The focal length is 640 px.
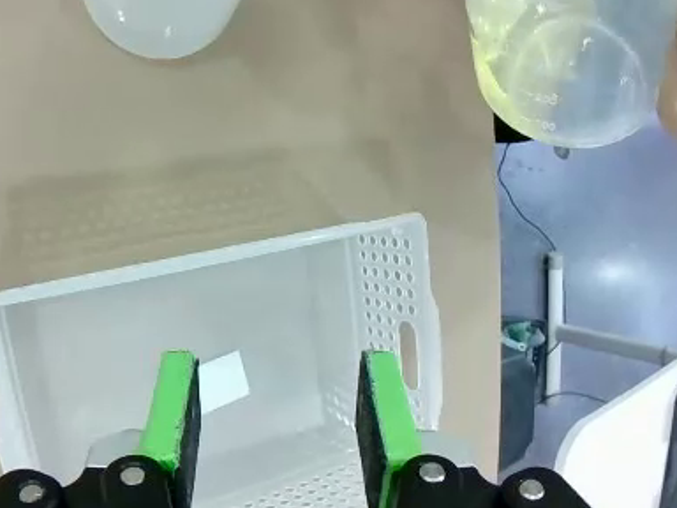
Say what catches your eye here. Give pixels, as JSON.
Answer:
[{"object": "pale yellow-green solution", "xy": [512, 64]}]

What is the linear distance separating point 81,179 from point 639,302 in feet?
7.69

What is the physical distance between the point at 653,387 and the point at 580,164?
1321mm

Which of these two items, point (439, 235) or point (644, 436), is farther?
point (644, 436)

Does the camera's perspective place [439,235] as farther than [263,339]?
Yes

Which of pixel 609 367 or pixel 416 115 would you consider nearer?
pixel 416 115

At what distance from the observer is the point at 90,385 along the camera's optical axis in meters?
0.39

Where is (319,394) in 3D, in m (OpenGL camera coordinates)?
(-0.013, -0.108, -0.487)

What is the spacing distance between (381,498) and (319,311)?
365mm

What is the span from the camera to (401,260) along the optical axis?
0.45 meters

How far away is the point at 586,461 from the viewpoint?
0.75 meters

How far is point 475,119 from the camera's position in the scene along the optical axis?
0.55 meters

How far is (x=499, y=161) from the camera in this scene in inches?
70.12

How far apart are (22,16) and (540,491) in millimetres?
377

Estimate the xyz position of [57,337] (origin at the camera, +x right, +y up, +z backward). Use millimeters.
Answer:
(-175, -54, -371)

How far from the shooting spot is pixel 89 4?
0.35m

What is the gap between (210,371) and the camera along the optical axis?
1.415 feet

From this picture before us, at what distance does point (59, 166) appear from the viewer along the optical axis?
36.3cm
